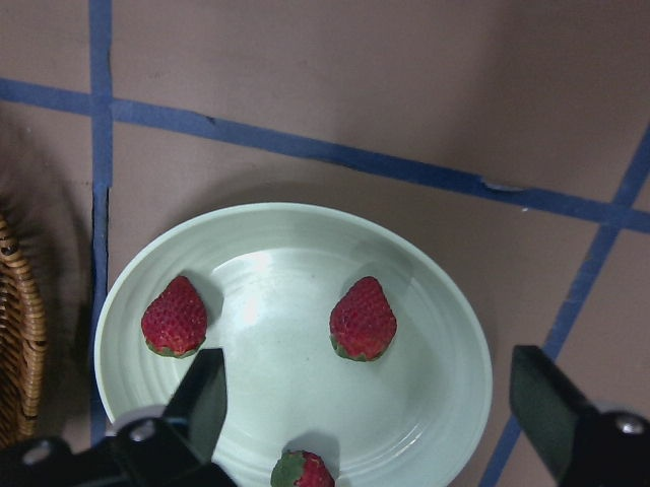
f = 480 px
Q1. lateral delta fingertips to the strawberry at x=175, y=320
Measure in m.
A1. 0.086 m to the left

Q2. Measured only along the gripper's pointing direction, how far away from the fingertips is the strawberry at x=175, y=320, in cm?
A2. 5.9 cm

